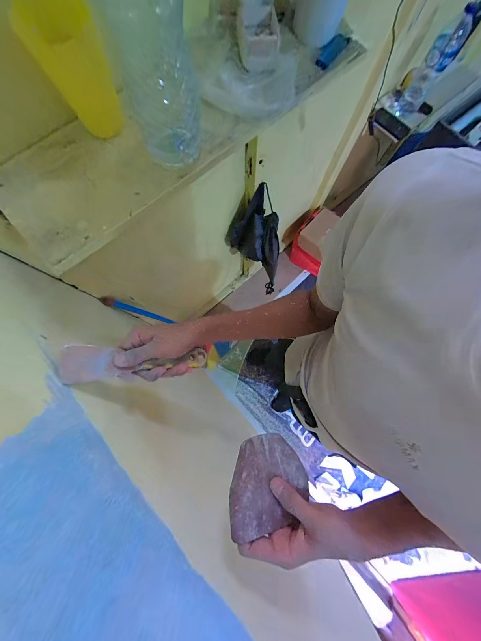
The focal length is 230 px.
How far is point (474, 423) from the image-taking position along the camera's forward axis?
0.155 m

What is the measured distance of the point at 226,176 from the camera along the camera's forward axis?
788 millimetres

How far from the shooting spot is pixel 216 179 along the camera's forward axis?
0.807 m

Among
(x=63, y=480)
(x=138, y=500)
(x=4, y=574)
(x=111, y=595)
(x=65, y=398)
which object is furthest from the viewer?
(x=65, y=398)

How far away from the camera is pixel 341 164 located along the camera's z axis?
1179 millimetres

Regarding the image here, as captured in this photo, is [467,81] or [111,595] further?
[467,81]

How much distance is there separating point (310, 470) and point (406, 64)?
6.558 feet

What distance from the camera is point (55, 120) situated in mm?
325

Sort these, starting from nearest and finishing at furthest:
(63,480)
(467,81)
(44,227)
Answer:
(63,480), (44,227), (467,81)

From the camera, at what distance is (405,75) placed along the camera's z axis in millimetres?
991

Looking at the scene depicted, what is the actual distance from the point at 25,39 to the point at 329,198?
57.50 inches

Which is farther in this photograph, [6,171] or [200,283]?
[200,283]

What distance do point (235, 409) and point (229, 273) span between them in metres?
0.838

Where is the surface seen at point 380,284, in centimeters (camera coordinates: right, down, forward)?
(12.0, -3.1, 20.2)

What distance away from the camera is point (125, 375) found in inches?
12.82

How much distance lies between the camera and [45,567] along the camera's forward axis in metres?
0.144

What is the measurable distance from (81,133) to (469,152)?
45.3cm

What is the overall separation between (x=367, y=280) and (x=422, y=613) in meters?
1.802

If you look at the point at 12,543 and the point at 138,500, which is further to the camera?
the point at 138,500

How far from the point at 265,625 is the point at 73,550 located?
21.51 inches

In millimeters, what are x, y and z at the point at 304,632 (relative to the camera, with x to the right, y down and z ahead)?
(128, 628, 473)

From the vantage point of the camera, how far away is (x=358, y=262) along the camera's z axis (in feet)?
0.701

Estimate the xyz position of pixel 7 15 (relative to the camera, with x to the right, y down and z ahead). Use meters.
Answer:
(-0.243, -0.317, 0.244)
